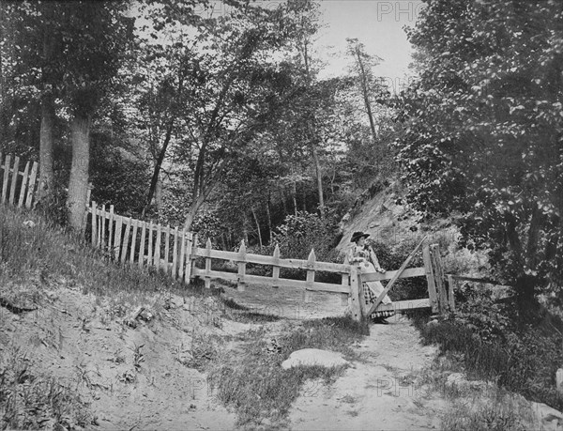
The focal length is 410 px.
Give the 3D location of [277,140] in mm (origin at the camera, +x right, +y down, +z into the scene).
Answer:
(-161, -2857, 15469)

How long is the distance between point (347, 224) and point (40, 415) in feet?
56.4

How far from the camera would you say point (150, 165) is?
1734 cm

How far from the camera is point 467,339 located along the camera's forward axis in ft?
23.9

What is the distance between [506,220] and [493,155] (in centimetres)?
146

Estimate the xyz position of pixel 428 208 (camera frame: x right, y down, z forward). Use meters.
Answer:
(3.23, -0.14, 8.94)

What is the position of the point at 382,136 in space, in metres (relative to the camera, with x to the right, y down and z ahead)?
(6.31, -4.93, 25.44)

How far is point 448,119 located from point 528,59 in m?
1.43

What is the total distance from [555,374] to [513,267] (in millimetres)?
1989

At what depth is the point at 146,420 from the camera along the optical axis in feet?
16.3

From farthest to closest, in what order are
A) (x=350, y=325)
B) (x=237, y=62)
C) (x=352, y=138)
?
(x=352, y=138), (x=237, y=62), (x=350, y=325)

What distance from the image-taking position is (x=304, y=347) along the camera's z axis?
7.48m

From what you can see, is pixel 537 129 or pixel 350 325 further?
pixel 350 325

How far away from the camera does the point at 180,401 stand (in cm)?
561

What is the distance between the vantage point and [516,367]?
623 cm

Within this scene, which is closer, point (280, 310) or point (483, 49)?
point (483, 49)

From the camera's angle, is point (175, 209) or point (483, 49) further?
point (175, 209)

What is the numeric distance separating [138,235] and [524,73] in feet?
33.8

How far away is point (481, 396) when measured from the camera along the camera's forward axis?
5.73 metres

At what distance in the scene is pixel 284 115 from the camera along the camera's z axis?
48.7 ft

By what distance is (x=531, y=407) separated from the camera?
531 cm

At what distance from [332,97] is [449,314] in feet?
37.2

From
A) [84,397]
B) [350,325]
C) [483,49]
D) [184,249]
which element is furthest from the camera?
[184,249]
